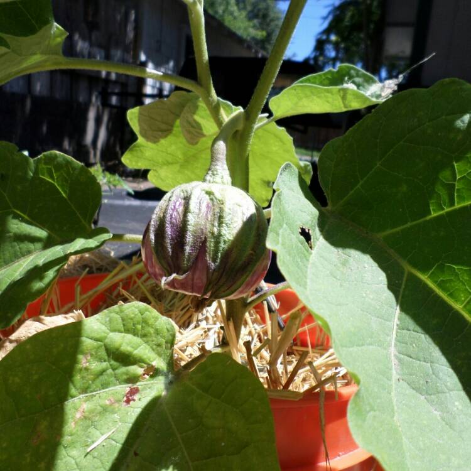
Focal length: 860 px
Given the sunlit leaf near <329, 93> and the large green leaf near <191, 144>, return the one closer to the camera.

sunlit leaf

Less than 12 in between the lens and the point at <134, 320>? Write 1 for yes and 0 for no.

0

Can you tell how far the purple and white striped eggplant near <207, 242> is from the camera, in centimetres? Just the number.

40.5

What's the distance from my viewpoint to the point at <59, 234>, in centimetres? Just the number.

50.9

